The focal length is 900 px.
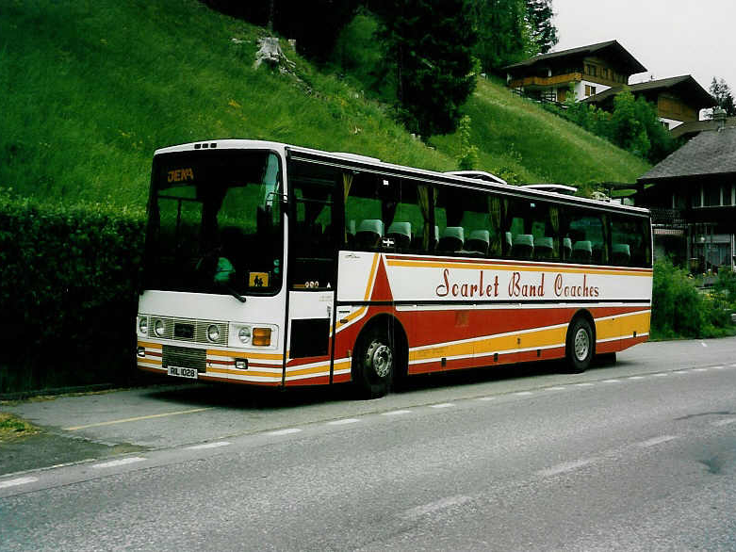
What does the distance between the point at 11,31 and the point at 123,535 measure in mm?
22906

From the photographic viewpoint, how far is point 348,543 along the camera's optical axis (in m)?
5.58

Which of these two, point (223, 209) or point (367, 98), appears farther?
point (367, 98)

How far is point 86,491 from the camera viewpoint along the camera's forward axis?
676 cm

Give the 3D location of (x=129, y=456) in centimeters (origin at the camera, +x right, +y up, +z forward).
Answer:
(-217, -164, 813)

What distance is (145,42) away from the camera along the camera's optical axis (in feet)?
105

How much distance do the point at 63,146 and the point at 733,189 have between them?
44684 mm

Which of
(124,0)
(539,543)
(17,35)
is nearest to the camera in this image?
(539,543)

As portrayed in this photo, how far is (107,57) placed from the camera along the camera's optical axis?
27.9 metres

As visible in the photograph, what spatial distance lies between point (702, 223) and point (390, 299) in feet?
151

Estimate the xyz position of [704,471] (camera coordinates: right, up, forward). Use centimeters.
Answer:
(300, -174, 802)

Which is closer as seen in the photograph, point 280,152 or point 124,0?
point 280,152

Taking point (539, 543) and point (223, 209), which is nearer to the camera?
point (539, 543)

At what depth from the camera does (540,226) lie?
16.2m

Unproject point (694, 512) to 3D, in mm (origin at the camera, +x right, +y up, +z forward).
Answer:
(2378, -1728, 6563)

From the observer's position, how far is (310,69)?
4006 centimetres

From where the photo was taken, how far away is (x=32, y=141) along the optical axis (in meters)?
18.5

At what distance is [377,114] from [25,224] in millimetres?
29049

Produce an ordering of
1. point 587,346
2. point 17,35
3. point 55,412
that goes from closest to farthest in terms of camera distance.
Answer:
point 55,412 < point 587,346 < point 17,35

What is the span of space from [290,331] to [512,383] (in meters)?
5.47

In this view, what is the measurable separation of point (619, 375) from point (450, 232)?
16.4 ft

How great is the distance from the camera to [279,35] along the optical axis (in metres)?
46.2

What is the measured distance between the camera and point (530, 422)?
35.0 feet
